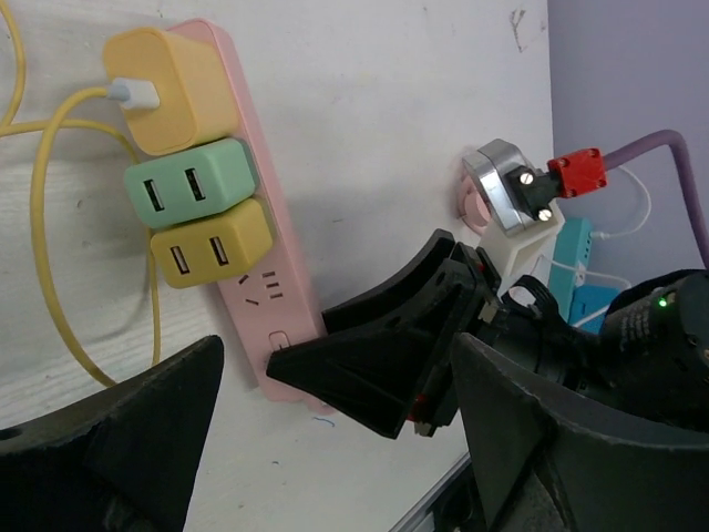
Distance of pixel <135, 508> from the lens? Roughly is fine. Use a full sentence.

Looking through the camera, pixel <135, 508> is about 0.09 meters away.

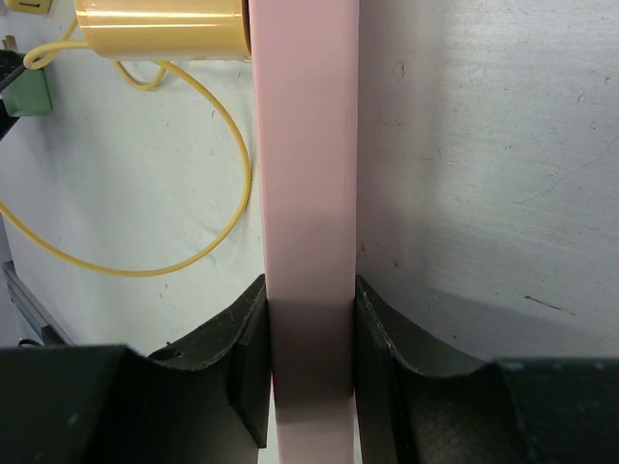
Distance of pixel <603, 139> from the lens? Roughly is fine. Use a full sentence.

Looking through the camera, pixel <603, 139> is about 0.09 meters away.

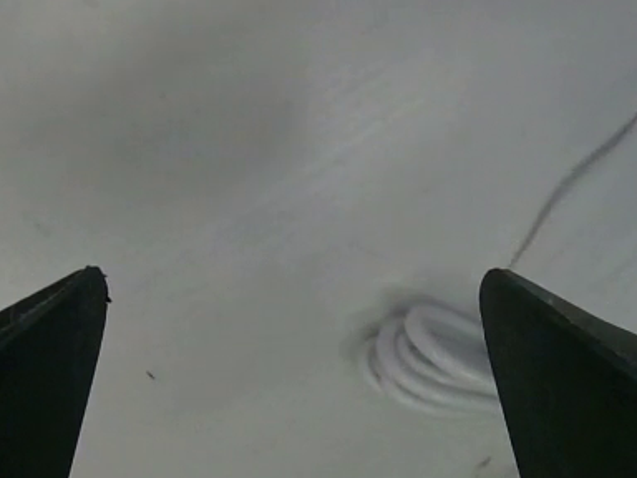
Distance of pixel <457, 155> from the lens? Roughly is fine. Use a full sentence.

Looking through the camera, pixel <457, 155> is about 0.26 meters away.

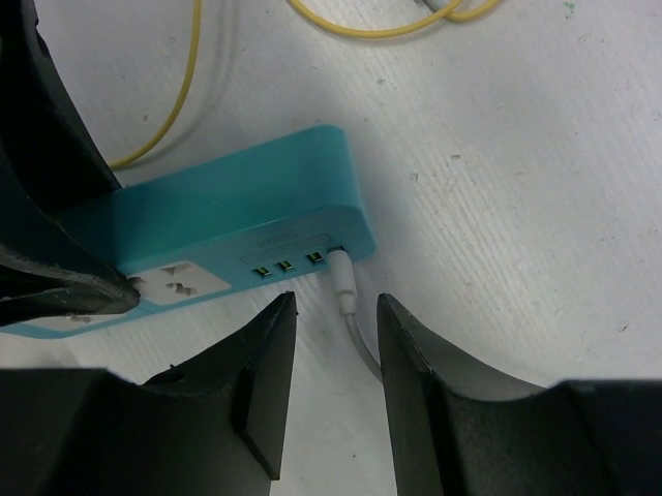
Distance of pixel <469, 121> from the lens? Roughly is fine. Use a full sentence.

Looking through the camera, pixel <469, 121> is about 0.17 meters away.

